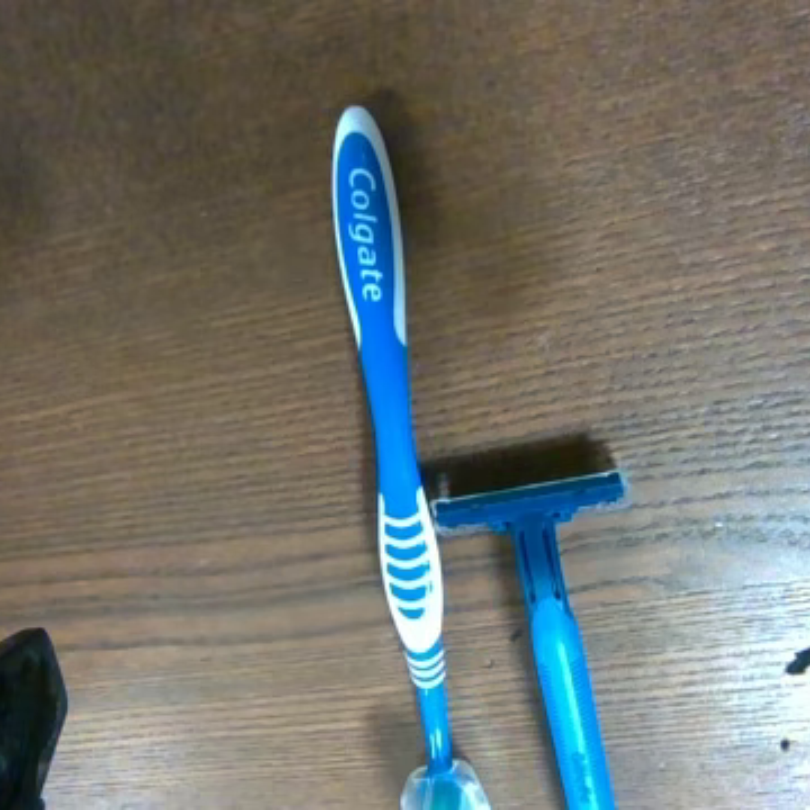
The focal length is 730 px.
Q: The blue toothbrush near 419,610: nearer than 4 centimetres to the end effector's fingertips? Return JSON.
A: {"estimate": false}
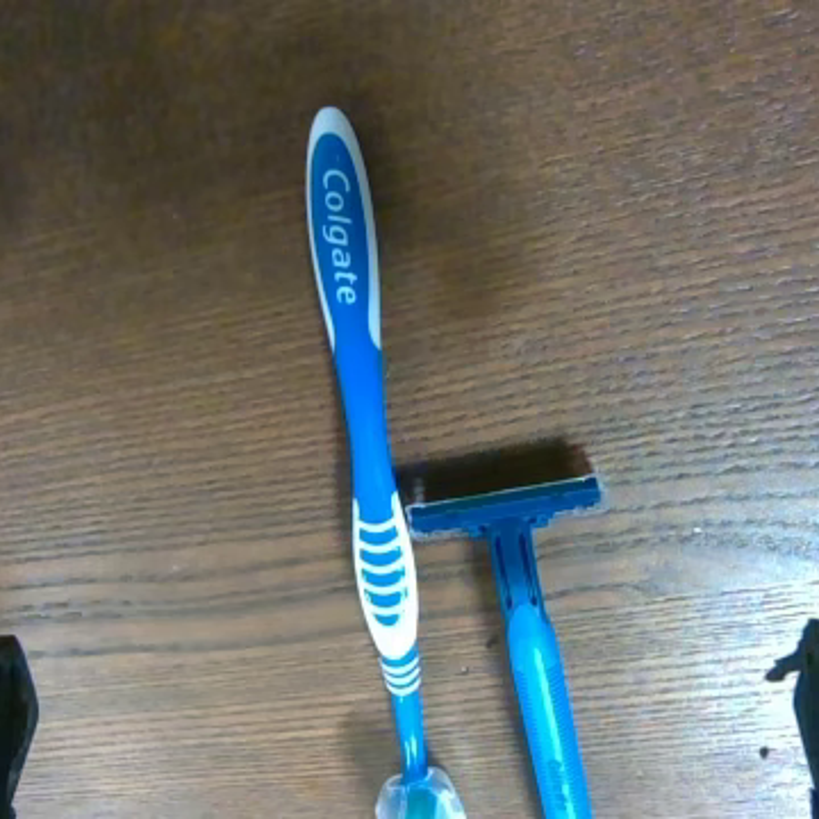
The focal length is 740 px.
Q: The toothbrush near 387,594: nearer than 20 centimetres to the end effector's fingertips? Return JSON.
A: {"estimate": true}
